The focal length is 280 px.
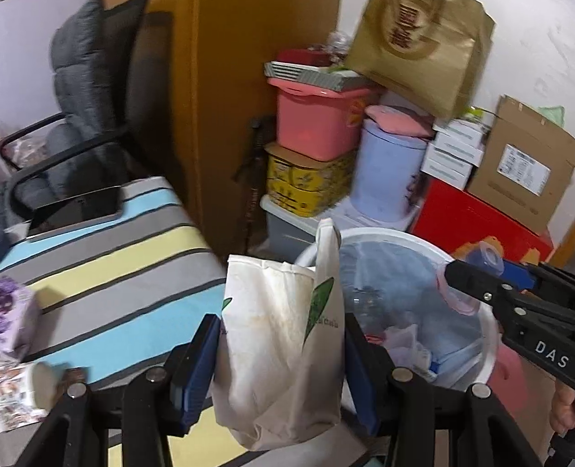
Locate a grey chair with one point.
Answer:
(86, 84)

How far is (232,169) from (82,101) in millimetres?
435

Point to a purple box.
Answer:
[6, 321]

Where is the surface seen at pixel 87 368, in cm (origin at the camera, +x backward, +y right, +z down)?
(-16.7, -16.4, 10.9)

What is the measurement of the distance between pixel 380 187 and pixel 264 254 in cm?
46.4

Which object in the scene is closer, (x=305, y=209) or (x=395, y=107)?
(x=395, y=107)

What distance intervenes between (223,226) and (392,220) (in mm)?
491

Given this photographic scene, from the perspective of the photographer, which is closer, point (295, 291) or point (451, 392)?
point (451, 392)

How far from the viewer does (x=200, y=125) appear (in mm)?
583

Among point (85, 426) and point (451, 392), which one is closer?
point (85, 426)

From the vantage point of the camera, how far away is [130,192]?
36.2 cm

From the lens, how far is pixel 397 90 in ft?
1.793

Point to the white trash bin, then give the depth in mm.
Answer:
(487, 344), 219 mm

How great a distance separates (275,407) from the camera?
8.7 cm

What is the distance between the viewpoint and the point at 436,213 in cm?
64.8

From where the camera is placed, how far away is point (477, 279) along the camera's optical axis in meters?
0.137

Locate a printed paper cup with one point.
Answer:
[15,394]

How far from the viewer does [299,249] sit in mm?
876

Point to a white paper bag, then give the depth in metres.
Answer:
(282, 344), 0.096 metres

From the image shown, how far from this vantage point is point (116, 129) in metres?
0.429

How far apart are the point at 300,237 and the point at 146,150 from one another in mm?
494

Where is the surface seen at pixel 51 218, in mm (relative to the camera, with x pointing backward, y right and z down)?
(-289, -328, -26)

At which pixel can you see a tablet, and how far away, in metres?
(77, 207), 0.310 metres
